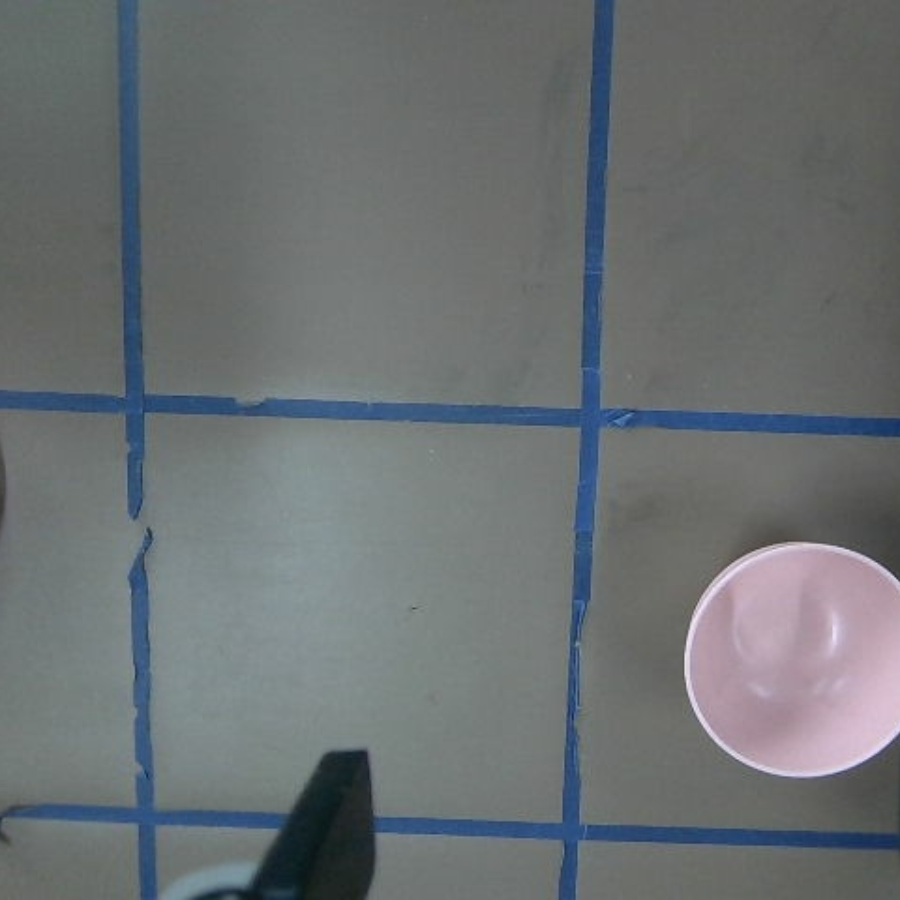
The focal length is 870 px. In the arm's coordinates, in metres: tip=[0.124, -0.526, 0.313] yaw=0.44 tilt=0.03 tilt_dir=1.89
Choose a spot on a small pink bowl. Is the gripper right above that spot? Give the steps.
Small pink bowl: pixel (807, 657)
Going straight down, the gripper lands at: (591, 519)
Gap right in the picture ≈ 0.116 m
Gap up in the picture ≈ -0.079 m
Picture right, in the arm's axes = (cos(yaw), sin(yaw)) = (cos(0.44), sin(0.44)) = (0.905, 0.426)
Picture up, in the arm's axes = (-sin(yaw), cos(yaw)) = (-0.426, 0.905)
Move = gap right × picture right + gap up × picture up = 0.116 × (0.905, 0.426) + (-0.079) × (-0.426, 0.905) = (0.139, -0.022) m
Target = tip + move = (0.124, -0.526) + (0.139, -0.022) = (0.263, -0.548) m
Length of the move = √(0.139² + (-0.022)²) = 0.141 m
Lined up (within 0.02 m)? 0.141 ≥ 0.02, so no
